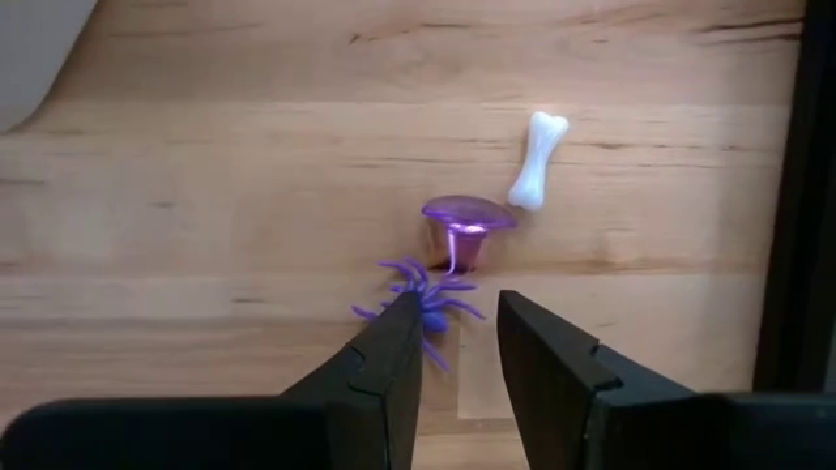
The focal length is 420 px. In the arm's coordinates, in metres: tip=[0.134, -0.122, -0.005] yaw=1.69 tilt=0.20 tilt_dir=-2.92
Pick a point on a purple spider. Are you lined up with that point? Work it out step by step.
Purple spider: at (434, 319)
Spot straight below the gripper: (465, 298)
Error right in the picture ≈ -0.009 m
Error up in the picture ≈ -0.006 m
Picture right, in the arm's axes = (cos(yaw), sin(yaw)) = (cos(1.69), sin(1.69)) = (-0.119, 0.993)
Picture up, in the arm's axes = (-sin(yaw), cos(yaw)) = (-0.993, -0.119)
Move = error right × picture right + error up × picture up = -0.009 × (-0.119, 0.993) + (-0.006) × (-0.993, -0.119) = (0.007, -0.008) m
New position = tip + move = (0.134, -0.122) + (0.007, -0.008) = (0.141, -0.130) m
Length of the move = √(0.007² + (-0.008)²) = 0.011 m
Lined up (within 0.02 m)? 0.011 < 0.02, so yes
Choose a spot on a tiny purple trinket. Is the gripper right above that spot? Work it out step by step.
Tiny purple trinket: at (468, 216)
Spot straight below the gripper: (465, 298)
Error right in the picture ≈ 0.000 m
Error up in the picture ≈ 0.023 m
Picture right, in the arm's axes = (cos(yaw), sin(yaw)) = (cos(1.69), sin(1.69)) = (-0.119, 0.993)
Picture up, in the arm's axes = (-sin(yaw), cos(yaw)) = (-0.993, -0.119)
Move = error right × picture right + error up × picture up = 0.000 × (-0.119, 0.993) + 0.023 × (-0.993, -0.119) = (-0.023, -0.003) m
New position = tip + move = (0.134, -0.122) + (-0.023, -0.003) = (0.111, -0.125) m
Length of the move = √((-0.023)² + (-0.003)²) = 0.023 m
Lined up (within 0.02 m)? 0.023 ≥ 0.02, so no
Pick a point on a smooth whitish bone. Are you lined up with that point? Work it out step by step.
Smooth whitish bone: at (550, 125)
Spot straight below the gripper: (465, 298)
Error right in the picture ≈ 0.021 m
Error up in the picture ≈ 0.046 m
Picture right, in the arm's axes = (cos(yaw), sin(yaw)) = (cos(1.69), sin(1.69)) = (-0.119, 0.993)
Picture up, in the arm's axes = (-sin(yaw), cos(yaw)) = (-0.993, -0.119)
Move = error right × picture right + error up × picture up = 0.021 × (-0.119, 0.993) + 0.046 × (-0.993, -0.119) = (-0.048, 0.015) m
New position = tip + move = (0.134, -0.122) + (-0.048, 0.015) = (0.086, -0.107) m
Length of the move = √((-0.048)² + 0.015²) = 0.050 m
Lined up (within 0.02 m)? 0.050 ≥ 0.02, so no
